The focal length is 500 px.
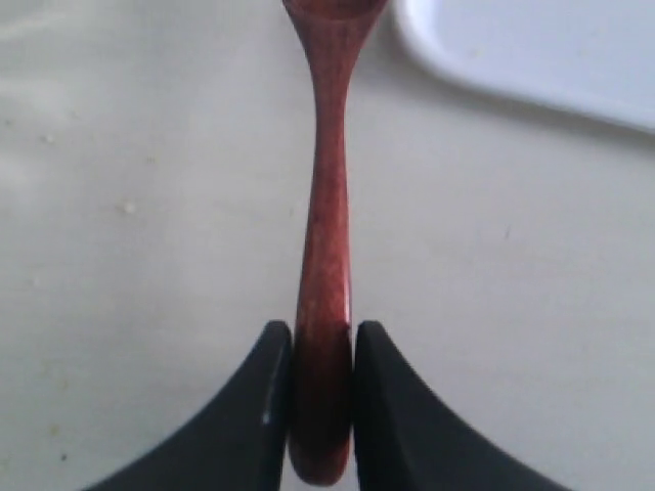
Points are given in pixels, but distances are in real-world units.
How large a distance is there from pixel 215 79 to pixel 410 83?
7.1 centimetres

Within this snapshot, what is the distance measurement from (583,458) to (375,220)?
0.295 ft

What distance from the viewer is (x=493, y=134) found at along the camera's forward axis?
7.17 inches

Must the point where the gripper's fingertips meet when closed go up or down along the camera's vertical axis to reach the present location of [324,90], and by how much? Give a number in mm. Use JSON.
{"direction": "up", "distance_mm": 64}

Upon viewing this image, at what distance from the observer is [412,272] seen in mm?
158

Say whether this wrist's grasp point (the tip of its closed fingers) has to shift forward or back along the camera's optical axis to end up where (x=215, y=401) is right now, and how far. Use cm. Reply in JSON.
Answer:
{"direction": "back", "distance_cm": 3.8}

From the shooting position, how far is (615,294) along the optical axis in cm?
16.3

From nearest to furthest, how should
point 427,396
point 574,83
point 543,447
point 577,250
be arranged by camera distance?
point 427,396 < point 543,447 < point 577,250 < point 574,83

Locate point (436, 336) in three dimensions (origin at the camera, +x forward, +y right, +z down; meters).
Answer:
(0.151, 0.033, 0.034)

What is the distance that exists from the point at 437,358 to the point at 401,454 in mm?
85

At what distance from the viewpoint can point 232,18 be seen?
0.189 metres

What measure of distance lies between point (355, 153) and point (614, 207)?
0.299ft

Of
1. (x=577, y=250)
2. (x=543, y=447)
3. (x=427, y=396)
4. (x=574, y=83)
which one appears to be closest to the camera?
(x=427, y=396)

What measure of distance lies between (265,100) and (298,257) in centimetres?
5.9

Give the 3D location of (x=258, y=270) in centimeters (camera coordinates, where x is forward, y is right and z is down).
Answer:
(15.3, -2.0, 1.4)

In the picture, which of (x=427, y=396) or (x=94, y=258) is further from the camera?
(x=94, y=258)

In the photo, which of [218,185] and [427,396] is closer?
[427,396]

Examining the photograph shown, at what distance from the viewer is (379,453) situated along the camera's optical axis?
7.8 cm

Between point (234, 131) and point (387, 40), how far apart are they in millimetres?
71

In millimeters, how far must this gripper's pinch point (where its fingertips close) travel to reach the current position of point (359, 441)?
24

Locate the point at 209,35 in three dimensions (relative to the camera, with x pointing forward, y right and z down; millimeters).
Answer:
(185, -42, -69)

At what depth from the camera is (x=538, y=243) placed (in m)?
0.167

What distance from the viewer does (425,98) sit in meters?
0.185

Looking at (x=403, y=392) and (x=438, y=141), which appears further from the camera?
(x=438, y=141)

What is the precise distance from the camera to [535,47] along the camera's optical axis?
19.9 cm

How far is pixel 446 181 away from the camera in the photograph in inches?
6.79

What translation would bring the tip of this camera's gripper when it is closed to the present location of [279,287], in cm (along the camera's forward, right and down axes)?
(3.2, -1.3, -1.2)
